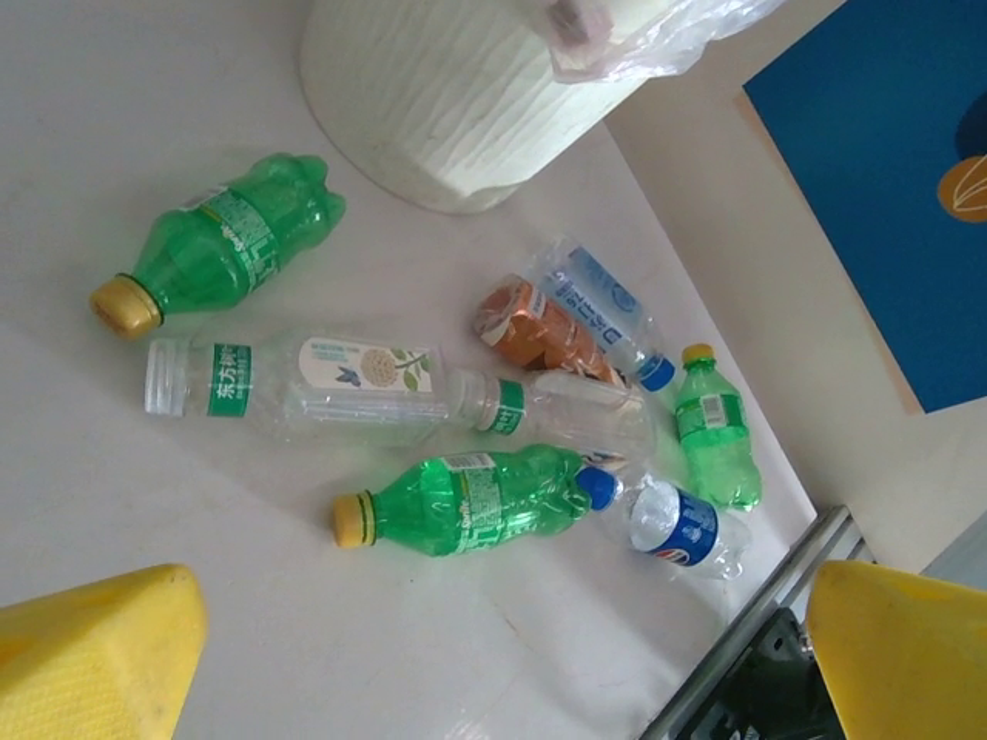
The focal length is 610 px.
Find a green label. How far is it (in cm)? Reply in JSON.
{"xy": [230, 381], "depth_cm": 31.5}
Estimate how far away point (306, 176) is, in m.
0.375
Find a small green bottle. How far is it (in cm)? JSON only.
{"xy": [714, 432], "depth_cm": 54.1}
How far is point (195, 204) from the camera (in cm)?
32.8
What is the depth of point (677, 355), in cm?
63.3
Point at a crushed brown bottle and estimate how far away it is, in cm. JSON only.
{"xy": [532, 324], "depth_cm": 44.1}
